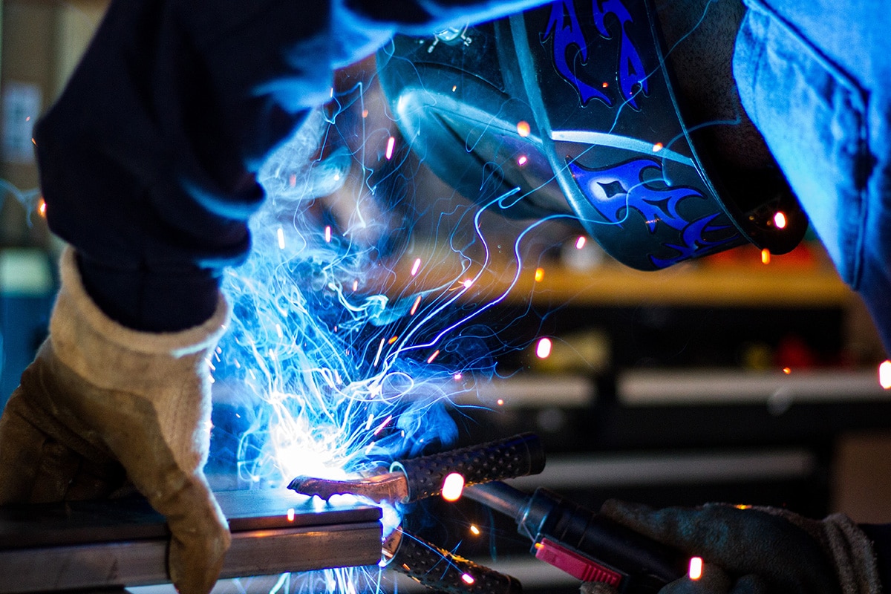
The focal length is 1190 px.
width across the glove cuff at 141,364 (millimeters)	123
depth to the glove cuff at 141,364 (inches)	29.5
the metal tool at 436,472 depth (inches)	34.7
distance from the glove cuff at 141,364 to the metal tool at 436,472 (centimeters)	24.2
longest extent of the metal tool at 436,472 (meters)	0.190
